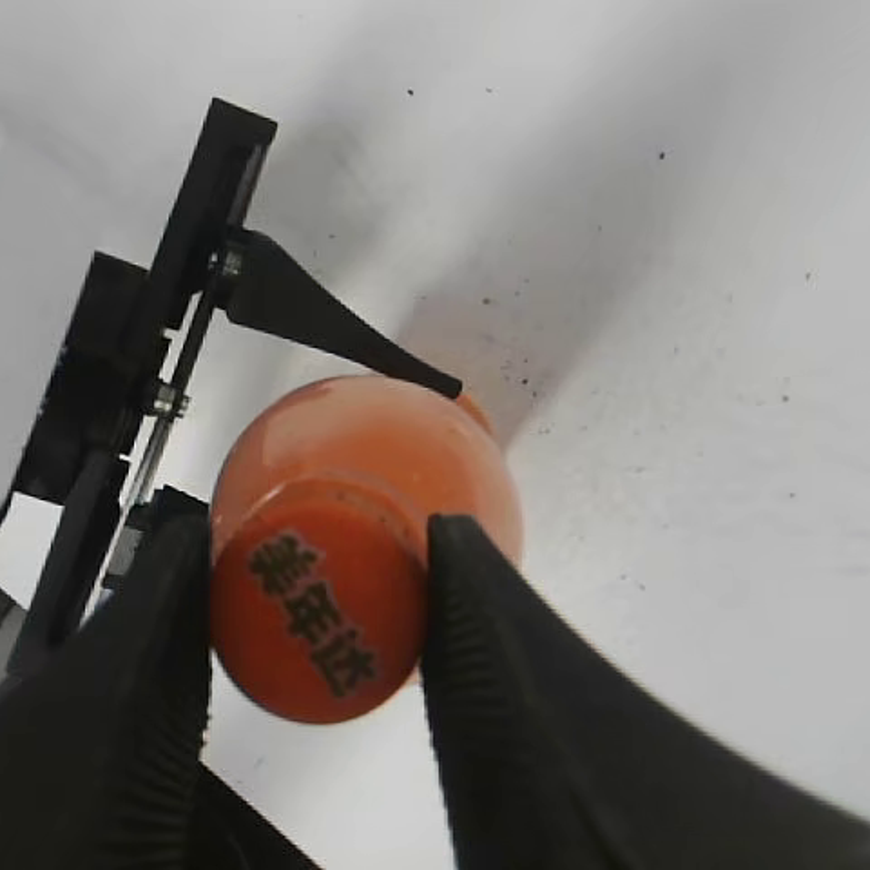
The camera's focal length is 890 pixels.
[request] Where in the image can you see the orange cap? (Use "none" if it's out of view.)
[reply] column 323, row 615
